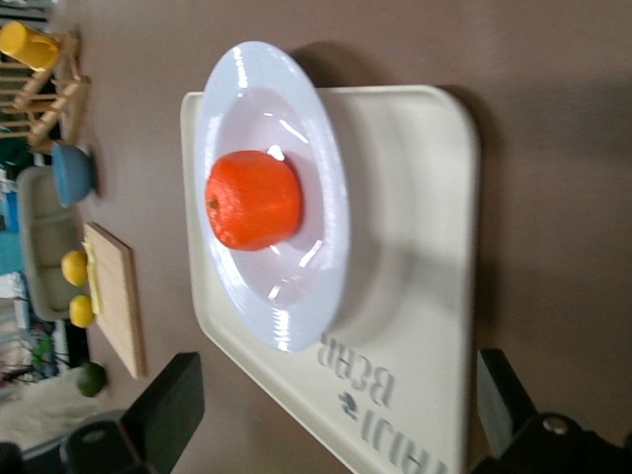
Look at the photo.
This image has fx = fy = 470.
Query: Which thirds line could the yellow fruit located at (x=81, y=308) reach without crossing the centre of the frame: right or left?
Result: left
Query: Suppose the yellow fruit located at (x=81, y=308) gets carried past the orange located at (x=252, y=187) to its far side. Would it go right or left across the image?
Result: right
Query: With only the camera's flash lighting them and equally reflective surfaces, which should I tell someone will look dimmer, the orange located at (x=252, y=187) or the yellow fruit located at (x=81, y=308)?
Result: the yellow fruit
